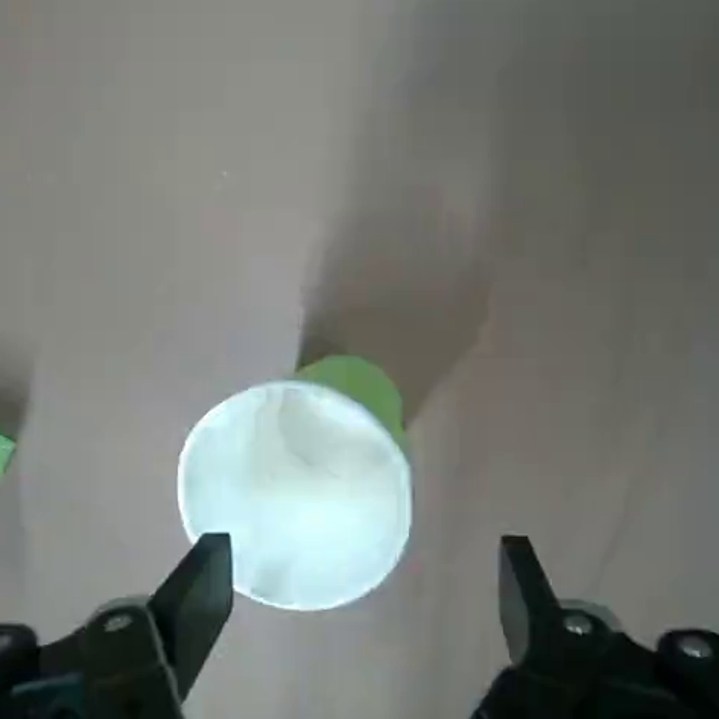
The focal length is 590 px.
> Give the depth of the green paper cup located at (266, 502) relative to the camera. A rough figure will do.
~18 centimeters
